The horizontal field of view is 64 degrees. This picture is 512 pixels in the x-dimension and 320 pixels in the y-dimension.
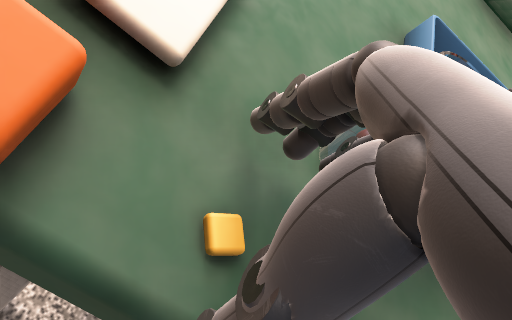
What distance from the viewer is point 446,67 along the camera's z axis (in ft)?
0.321

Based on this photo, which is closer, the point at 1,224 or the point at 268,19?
the point at 1,224

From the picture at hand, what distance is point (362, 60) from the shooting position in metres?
0.132

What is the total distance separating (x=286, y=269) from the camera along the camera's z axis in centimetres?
9.7

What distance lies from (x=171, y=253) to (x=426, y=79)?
0.133m

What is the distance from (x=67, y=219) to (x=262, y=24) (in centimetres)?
18.8

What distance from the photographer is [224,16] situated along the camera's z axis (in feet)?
0.878

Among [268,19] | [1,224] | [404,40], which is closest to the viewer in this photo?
[1,224]

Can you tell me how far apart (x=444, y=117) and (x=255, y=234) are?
0.481ft

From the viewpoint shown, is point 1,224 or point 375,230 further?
point 1,224

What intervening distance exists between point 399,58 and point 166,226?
125 millimetres

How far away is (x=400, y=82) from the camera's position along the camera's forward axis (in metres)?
0.101

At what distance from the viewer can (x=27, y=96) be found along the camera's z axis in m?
0.145

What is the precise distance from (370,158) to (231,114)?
15.7 cm

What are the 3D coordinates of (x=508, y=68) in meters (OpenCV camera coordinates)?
(0.348, -0.126, 0.570)

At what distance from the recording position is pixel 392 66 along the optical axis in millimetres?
108

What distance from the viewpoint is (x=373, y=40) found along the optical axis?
0.373 meters

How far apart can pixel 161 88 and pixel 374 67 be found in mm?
132

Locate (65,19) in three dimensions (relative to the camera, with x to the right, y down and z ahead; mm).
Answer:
(-92, -68, 199)

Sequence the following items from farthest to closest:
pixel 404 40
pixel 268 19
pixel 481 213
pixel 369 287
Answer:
1. pixel 404 40
2. pixel 268 19
3. pixel 369 287
4. pixel 481 213

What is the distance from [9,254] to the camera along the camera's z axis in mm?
161

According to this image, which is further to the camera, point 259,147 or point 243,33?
point 243,33

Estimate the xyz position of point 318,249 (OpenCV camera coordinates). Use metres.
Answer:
(0.014, 0.020, 0.090)
